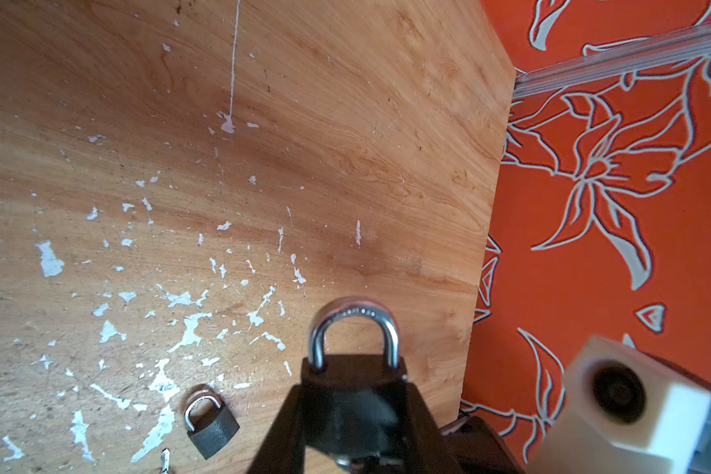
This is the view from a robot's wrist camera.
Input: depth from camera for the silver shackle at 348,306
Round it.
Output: about 8 centimeters
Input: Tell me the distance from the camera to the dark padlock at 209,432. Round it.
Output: about 23 centimeters
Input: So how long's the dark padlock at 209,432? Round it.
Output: about 5 centimeters
